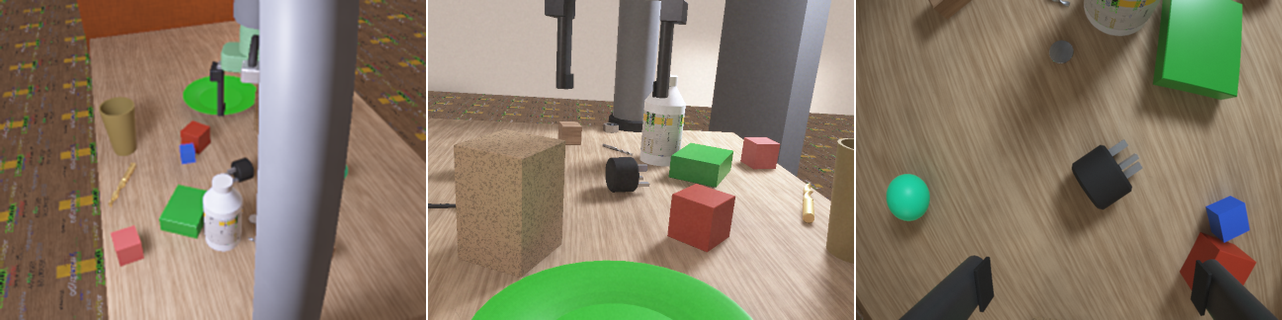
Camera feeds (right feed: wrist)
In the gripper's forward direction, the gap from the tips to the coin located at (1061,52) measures 0.111 m.
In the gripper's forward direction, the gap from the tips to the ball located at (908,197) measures 0.078 m.
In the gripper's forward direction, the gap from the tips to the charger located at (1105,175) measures 0.080 m.
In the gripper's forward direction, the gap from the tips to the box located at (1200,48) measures 0.085 m.
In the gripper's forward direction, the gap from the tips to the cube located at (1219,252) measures 0.083 m.
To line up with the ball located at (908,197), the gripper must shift left.
